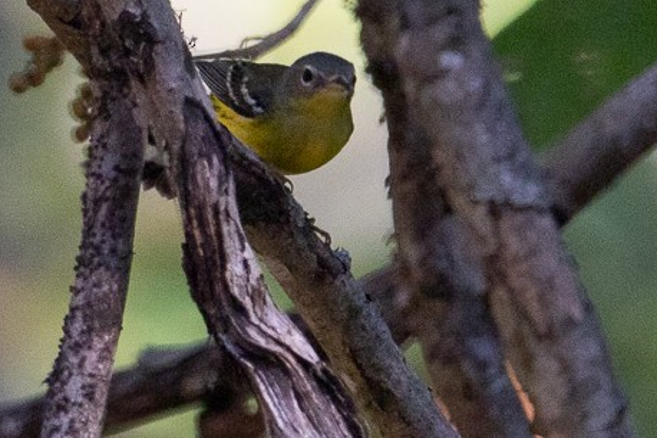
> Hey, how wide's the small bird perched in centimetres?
5.0 centimeters
